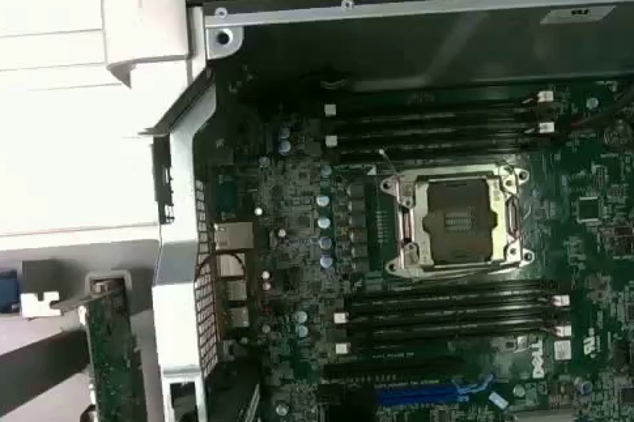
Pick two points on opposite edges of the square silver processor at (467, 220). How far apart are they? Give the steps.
Physical size ≈ 8.4 cm
Edge pixels: (397, 225), (519, 217)
Size in pixels = √((519 - 397)² + (225 - 217)²) = 122 px
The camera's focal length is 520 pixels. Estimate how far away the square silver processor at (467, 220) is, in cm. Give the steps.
Distance from the camera = focal length · physical size / size in pixels = 520 · 8.4 / 122 = 35.8 cm
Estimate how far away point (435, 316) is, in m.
0.356
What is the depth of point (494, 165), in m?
0.354
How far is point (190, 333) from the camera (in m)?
0.205
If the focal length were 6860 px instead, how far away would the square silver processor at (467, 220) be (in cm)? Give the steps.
Distance from the camera = focal length · physical size / size in pixels = 6860 · 8.4 / 122 = 472.3 cm
